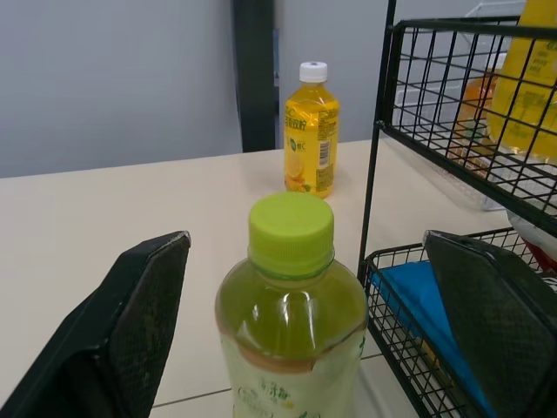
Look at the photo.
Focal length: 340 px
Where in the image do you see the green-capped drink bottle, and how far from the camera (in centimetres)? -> (291,321), 12 cm
